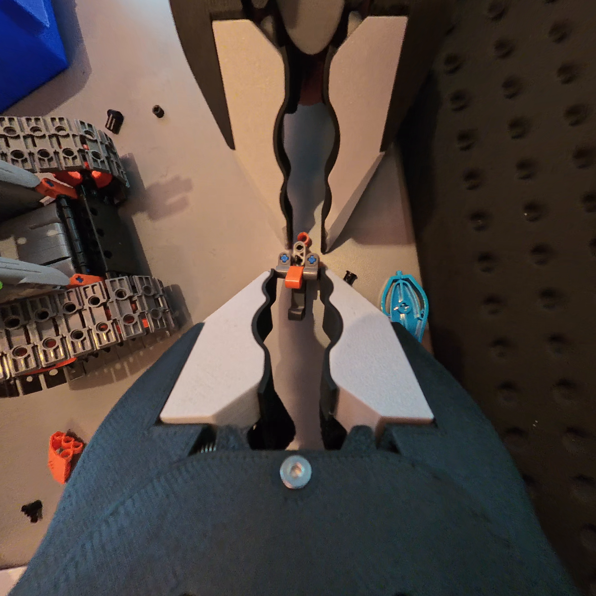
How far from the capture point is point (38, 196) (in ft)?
0.515

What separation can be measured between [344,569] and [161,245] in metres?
0.209

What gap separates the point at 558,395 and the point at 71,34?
43.7cm

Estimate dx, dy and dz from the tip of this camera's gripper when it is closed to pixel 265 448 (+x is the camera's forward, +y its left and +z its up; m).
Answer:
(0.016, 0.022, -0.116)

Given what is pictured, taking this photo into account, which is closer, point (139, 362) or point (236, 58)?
point (236, 58)

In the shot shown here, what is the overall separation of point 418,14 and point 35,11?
0.894 feet

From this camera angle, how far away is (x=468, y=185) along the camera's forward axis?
13.1cm

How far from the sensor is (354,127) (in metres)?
0.105

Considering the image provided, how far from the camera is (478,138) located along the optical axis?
13.0 centimetres

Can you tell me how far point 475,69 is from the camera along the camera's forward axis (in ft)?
0.429

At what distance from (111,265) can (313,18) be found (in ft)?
0.552

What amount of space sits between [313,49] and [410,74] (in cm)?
4.1

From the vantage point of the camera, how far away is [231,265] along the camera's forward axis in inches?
7.10

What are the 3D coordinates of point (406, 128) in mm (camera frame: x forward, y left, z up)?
(147, -64, 100)

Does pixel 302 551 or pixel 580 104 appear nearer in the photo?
pixel 302 551

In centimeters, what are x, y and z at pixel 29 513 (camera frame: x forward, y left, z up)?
(20.5, 22.1, -17.7)

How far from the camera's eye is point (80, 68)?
0.216 meters

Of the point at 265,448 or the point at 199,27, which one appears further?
the point at 265,448

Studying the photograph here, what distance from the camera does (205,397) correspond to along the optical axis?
6.7 cm

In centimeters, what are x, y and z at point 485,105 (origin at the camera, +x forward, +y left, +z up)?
(13.0, -9.7, 10.0)

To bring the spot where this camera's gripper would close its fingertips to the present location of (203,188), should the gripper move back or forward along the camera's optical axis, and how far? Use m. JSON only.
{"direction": "forward", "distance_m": 0.035}

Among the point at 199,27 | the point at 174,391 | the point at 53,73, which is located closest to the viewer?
the point at 174,391

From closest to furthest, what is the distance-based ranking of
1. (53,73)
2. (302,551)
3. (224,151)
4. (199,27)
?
(302,551)
(199,27)
(224,151)
(53,73)

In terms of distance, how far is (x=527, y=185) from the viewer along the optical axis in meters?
0.124

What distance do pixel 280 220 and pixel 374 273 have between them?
0.221 ft

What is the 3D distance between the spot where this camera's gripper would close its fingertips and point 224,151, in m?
0.112

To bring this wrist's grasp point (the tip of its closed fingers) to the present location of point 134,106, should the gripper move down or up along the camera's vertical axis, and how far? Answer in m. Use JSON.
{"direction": "up", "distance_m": 0.140}
